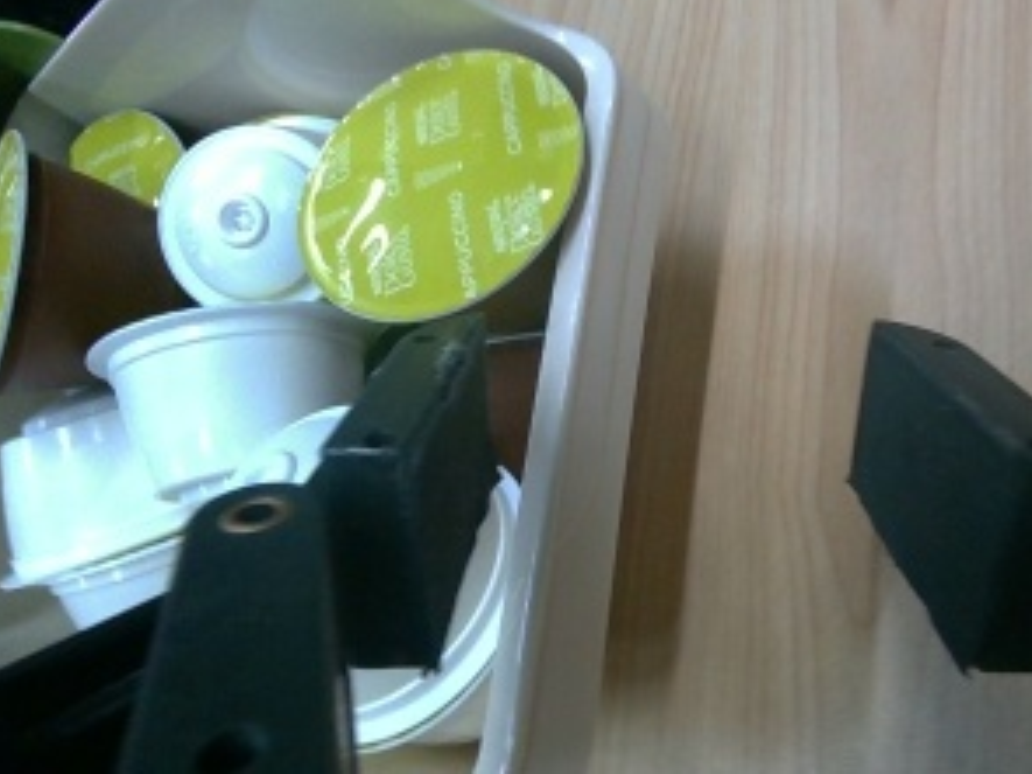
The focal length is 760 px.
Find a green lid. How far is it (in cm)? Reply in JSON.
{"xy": [442, 183], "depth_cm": 12.7}
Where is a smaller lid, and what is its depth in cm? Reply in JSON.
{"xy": [232, 194], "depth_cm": 14.0}
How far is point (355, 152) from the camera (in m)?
0.136
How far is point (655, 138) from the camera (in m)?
0.140
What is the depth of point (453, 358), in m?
0.090
